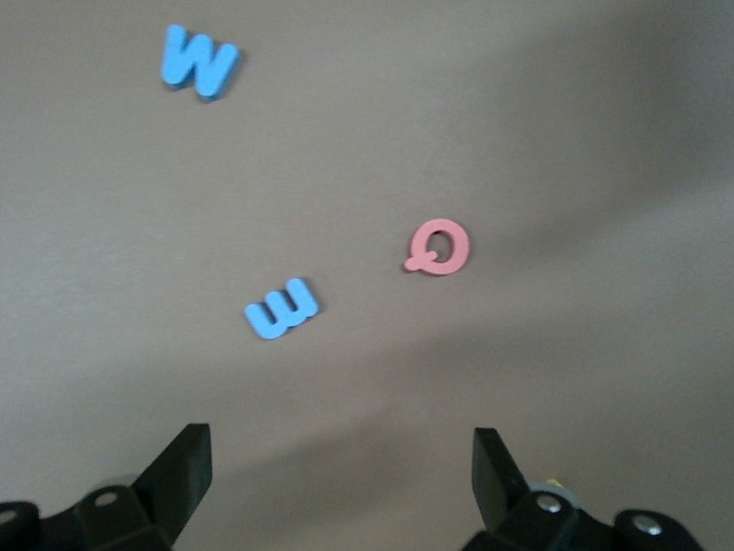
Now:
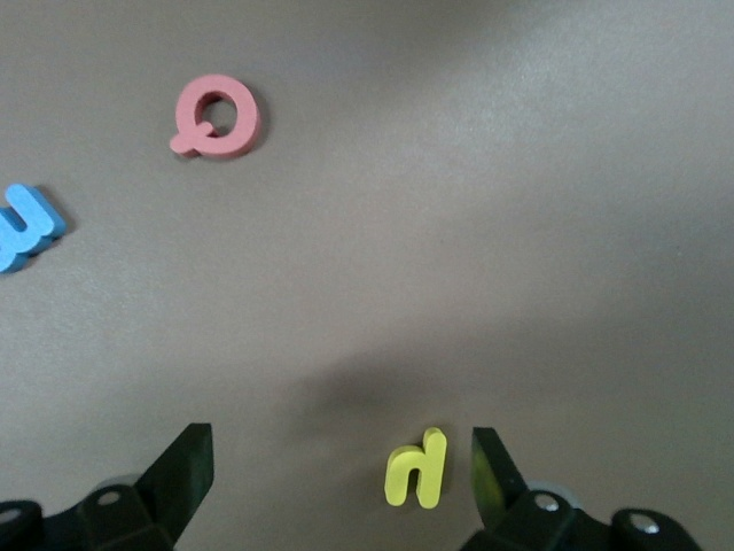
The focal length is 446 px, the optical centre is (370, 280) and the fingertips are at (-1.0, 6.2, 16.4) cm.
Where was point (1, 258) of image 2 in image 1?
[277, 329]
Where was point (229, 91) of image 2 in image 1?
[452, 231]
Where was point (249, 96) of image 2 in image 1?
[465, 238]
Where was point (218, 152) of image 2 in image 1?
[438, 272]
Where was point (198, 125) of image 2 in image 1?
[427, 253]
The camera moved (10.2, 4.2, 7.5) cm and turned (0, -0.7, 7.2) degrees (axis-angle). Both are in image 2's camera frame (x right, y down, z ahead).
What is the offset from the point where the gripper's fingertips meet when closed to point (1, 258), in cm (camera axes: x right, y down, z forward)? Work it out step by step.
Match in image 1: (277, 329)
Lens distortion: small
Corrected for the turn = (277, 329) rotated by (0, 0.7, -7.2) degrees = (290, 340)
Disparity in x = 290 - 1 = 289 px
Pixels from centre = 290 - 370 = -80 px
Depth = (focal length * move right - pixels from centre * move ahead) / disparity = (446 * 10.2 - (-80) * 7.5) / 289 = (4549.2 - (-600)) / 289 = 5149.2 / 289 = 17.8 cm
Right of the camera ≈ -14.9 cm
Down from the camera ≈ -0.9 cm
Offset = (right, down, depth) - fingertips = (-14.9, -0.9, 17.8) - (-1.0, 6.2, 16.4) = (-13.9, -7.1, 1.4) cm
Would closing now pinch that exact spot? no
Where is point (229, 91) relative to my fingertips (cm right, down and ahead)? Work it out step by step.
Match in image 1: (452, 231)
Lens distortion: small
Corrected for the turn = (452, 231) rotated by (0, 0.7, -7.2) degrees = (451, 221)
Disparity in x = 451 - 229 = 222 px
Pixels from centre = 451 - 370 = 81 px
Depth = (focal length * move right - pixels from centre * move ahead) / disparity = (446 * 10.2 - 81 * 7.5) / 222 = (4549.2 - 607.5) / 222 = 3941.7 / 222 = 17.8 cm
Right of the camera = (x - centre x) * depth / focal length = (229 - 370) * 17.8 / 446 = -5.6 cm
Down from the camera = (y - centre y) * depth / focal length = (91 - 280) * 17.8 / 446 = -7.5 cm
Offset = (right, down, depth) - fingertips = (-5.6, -7.5, 17.8) - (-1.0, 6.2, 16.4) = (-4.6, -13.7, 1.4) cm
Would closing now pinch that exact spot? no
